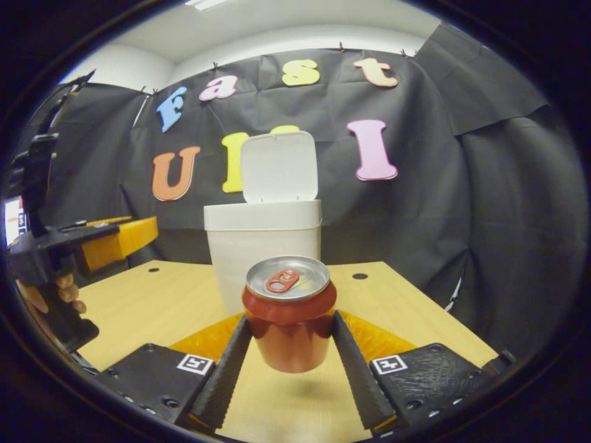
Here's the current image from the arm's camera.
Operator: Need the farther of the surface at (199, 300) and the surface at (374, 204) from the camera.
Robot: Seen from the camera, of the surface at (199, 300) and the surface at (374, 204) the further one is the surface at (374, 204).
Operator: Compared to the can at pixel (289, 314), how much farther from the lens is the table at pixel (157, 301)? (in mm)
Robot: The extra depth of the table at pixel (157, 301) over the can at pixel (289, 314) is 338 millimeters.
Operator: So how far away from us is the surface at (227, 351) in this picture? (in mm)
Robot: Along the camera's viewing axis, the surface at (227, 351) is 77 millimeters out.
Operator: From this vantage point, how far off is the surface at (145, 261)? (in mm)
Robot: The surface at (145, 261) lies at roughly 861 millimeters from the camera.
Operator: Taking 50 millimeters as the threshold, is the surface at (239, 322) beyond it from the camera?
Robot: Yes.
